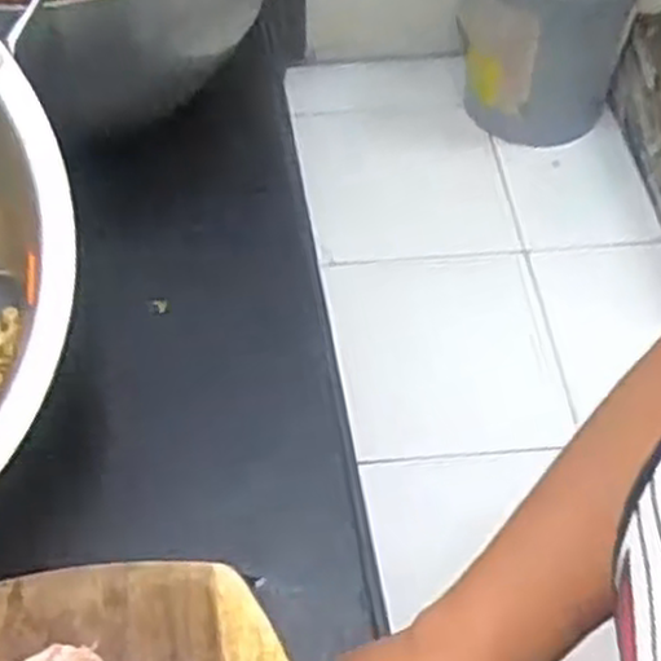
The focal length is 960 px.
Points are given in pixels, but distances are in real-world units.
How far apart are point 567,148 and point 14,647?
1585 mm

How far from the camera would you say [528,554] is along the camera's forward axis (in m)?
0.402

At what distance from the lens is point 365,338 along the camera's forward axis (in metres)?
1.583

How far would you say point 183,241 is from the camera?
71.0 cm

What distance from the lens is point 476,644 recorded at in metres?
0.397

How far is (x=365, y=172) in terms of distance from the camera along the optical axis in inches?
71.53

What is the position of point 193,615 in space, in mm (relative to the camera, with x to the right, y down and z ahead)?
(-75, 155, 513)

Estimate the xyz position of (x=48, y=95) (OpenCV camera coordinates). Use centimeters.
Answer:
(-19.5, -16.1, 67.2)

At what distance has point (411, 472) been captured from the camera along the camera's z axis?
1358mm

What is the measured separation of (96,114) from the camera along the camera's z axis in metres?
0.710

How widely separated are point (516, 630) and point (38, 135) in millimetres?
350

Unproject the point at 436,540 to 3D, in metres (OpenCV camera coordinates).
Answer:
(0.145, 0.287, 1.306)

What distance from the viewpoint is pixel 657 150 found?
5.907 ft

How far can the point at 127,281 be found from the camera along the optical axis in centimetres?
68.5
